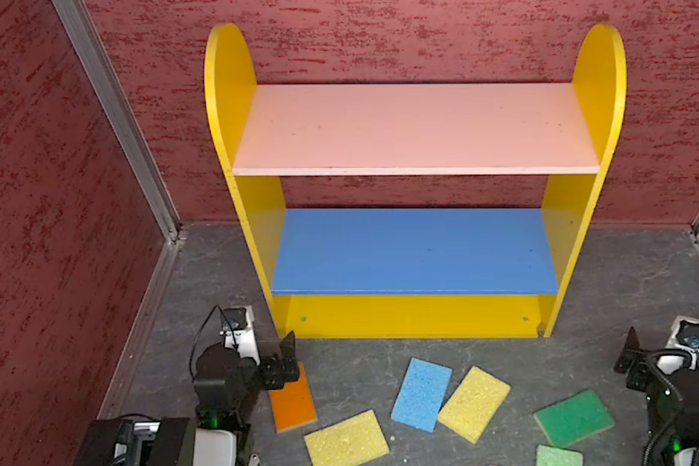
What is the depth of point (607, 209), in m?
1.243
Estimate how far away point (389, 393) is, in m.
0.975
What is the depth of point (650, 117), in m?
1.059
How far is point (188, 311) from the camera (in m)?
1.096
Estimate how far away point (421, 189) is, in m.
1.194
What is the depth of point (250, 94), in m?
0.851
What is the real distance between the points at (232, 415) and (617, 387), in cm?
65.5
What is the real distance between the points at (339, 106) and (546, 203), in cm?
44.6
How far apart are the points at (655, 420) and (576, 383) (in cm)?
22.3
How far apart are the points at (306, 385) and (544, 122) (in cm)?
58.7
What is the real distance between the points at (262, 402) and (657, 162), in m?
0.903
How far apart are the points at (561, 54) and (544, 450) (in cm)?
66.4
